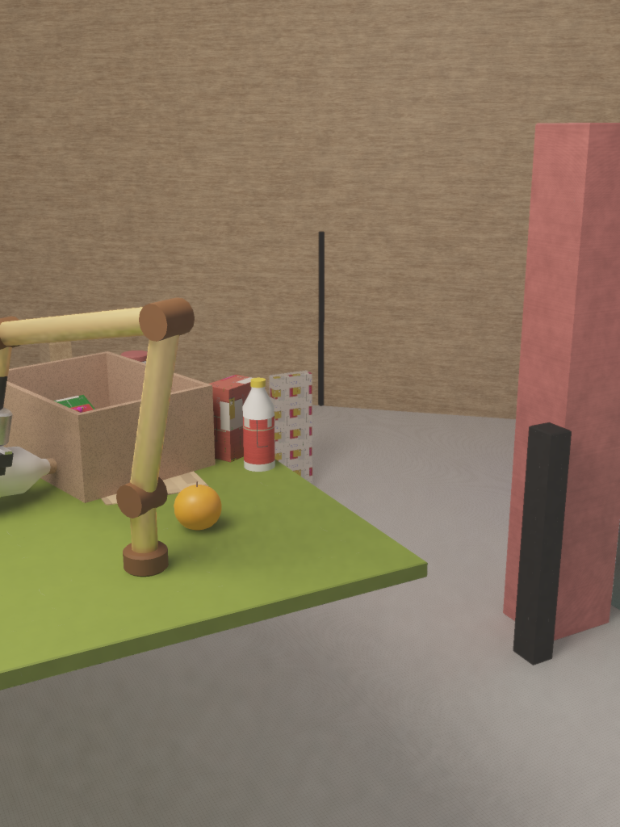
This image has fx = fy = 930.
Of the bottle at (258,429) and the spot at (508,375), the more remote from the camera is the spot at (508,375).
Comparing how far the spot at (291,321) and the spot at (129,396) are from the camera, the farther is the spot at (291,321).
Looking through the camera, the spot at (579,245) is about 8.2 feet away.
